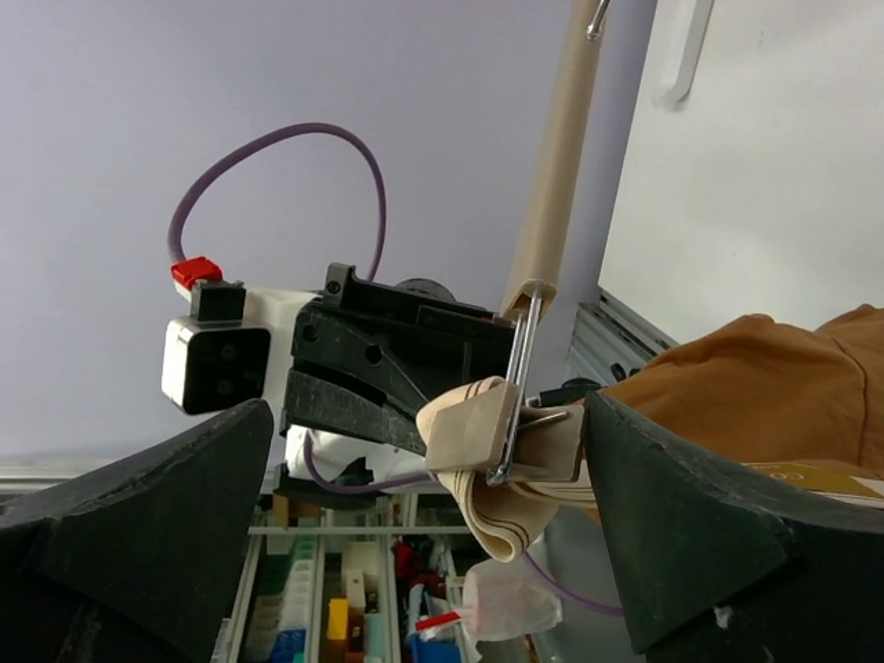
forward distance from fingertips along the tool axis to the underwear at (774, 388) (millimetres) = 51
the clip at (488, 428) horizontal offset from tool tip (millimetres) = right by 17
the clip at (488, 428) z-depth (millimetres) = 149
L/R of the underwear at (774, 388) w.r.t. gripper = right
